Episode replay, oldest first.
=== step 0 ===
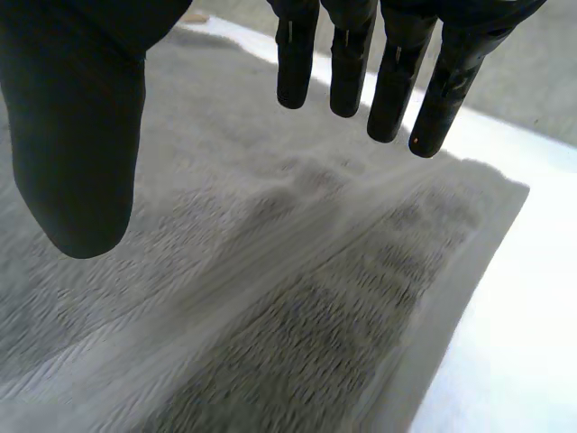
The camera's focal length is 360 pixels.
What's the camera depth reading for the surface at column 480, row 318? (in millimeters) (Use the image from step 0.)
195 millimetres

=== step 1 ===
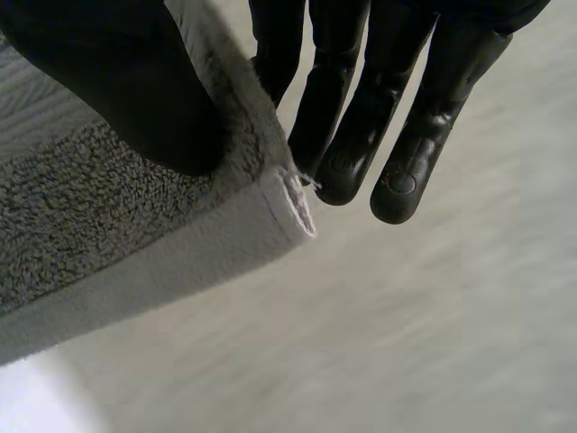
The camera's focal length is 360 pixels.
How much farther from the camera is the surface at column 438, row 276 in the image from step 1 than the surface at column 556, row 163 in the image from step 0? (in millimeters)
191 millimetres

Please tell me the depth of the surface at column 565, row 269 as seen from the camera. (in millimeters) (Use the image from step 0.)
251 millimetres

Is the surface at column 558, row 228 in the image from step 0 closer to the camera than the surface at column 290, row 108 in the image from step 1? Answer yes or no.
Yes

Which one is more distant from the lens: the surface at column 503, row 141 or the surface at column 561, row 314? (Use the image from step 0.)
The surface at column 503, row 141

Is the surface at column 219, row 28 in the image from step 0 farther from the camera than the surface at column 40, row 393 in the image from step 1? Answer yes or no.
Yes

